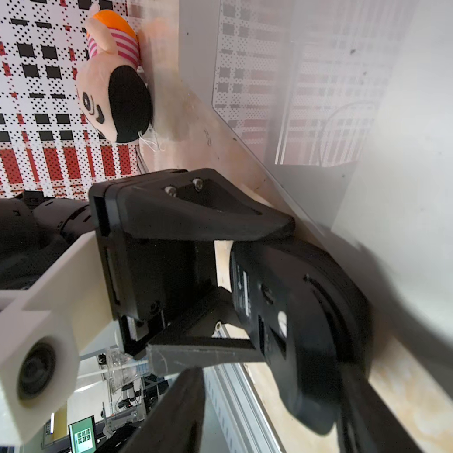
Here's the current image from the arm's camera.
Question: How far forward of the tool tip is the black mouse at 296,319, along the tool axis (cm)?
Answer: 1.7 cm.

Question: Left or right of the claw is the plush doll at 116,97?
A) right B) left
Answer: B

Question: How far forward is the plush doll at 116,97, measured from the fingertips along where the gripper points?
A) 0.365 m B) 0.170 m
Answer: A

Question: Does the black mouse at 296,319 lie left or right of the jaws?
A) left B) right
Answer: B

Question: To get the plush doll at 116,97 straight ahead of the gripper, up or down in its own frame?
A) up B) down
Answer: A

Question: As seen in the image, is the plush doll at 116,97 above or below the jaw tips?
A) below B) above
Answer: B

